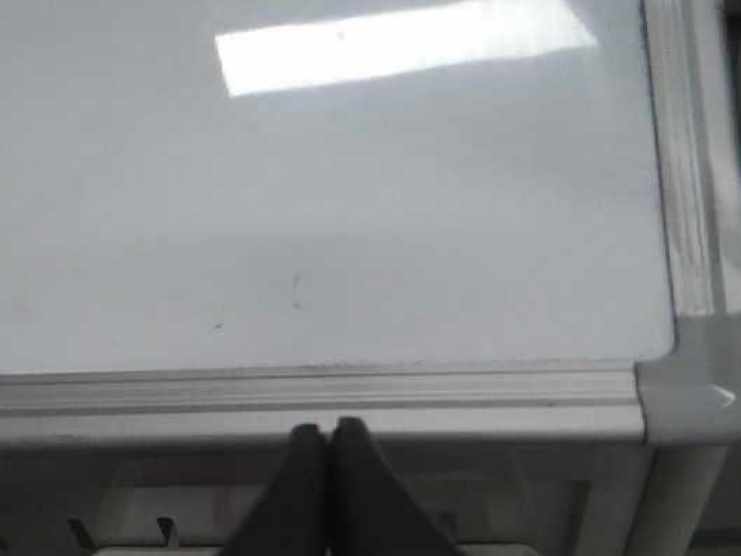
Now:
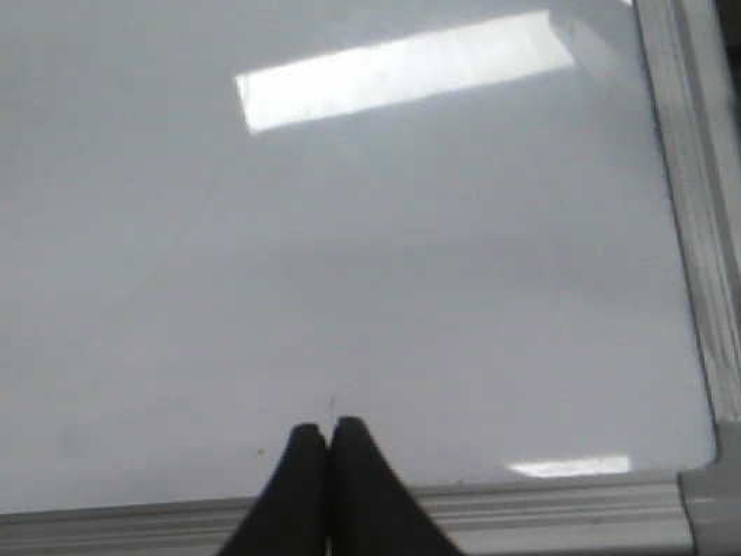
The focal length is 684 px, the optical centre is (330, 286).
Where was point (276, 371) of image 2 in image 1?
[239, 246]
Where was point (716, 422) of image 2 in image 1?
[676, 315]
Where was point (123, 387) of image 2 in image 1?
[77, 253]
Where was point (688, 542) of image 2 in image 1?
[640, 428]
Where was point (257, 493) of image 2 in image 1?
[211, 366]
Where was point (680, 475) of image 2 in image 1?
[637, 364]
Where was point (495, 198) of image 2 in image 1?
[475, 85]
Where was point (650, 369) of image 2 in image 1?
[616, 261]
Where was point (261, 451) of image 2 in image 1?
[218, 324]
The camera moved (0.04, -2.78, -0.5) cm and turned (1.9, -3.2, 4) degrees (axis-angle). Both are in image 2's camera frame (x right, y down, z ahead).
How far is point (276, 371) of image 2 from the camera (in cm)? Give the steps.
Match in image 1: (239, 246)
Lens distortion: small
Corrected for the turn = (239, 246) rotated by (-1.9, 3.2, -4) degrees = (276, 274)
Shift in y = 274 - 371 = -97 px
Pixels from centre = 274 - 286 = -12 px
Depth = (focal length * move down - pixels from centre * move ahead) / shift = (684 * (-2.78) - (-12) * (-0.5)) / (-97) = (-1901.52 - 6) / (-97) = -1907.52 / (-97) = 19.7 cm
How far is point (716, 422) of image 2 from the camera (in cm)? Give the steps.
Match in image 1: (676, 315)
Lens distortion: small
Corrected for the turn = (676, 315) rotated by (-1.9, 3.2, -4) degrees = (728, 313)
Shift in y = 313 - 422 = -109 px
Pixels from centre = 313 - 286 = 27 px
Depth = (focal length * move down - pixels from centre * move ahead) / shift = (684 * (-2.78) - 27 * (-0.5)) / (-109) = (-1901.52 - (-13.5)) / (-109) = -1888.02 / (-109) = 17.3 cm
